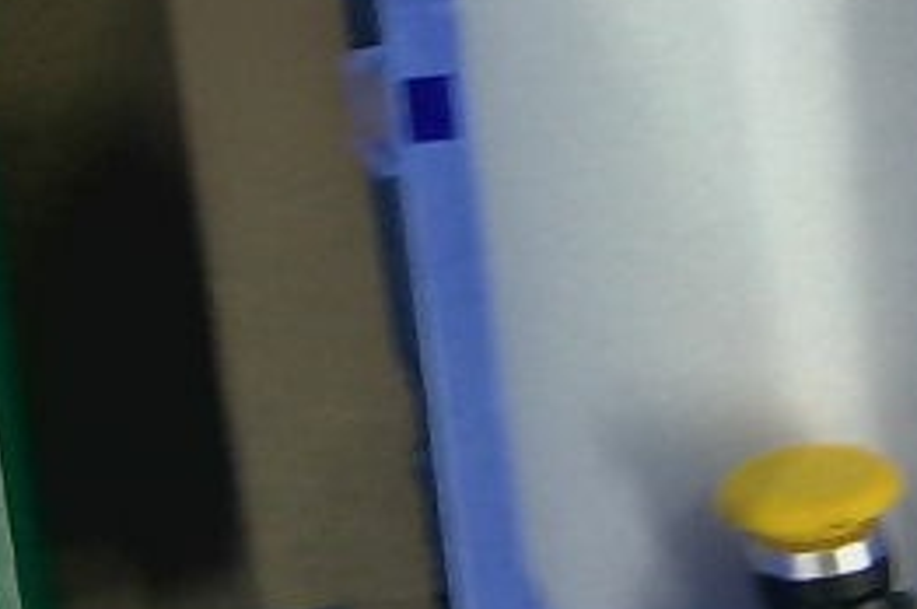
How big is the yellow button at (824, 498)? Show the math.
True size ≈ 3.7 cm
Endpoints: (719, 498), (897, 498)
Size in pixels = 897 - 719 = 178 px
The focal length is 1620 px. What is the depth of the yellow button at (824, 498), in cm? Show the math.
Distance from the camera = focal length · true size / size in pixels = 1620 · 3.7 / 178 = 33.7 cm
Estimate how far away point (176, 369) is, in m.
0.387
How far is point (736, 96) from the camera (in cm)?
36.4
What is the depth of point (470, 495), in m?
0.253
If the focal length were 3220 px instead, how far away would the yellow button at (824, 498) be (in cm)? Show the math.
Distance from the camera = focal length · true size / size in pixels = 3220 · 3.7 / 178 = 66.9 cm
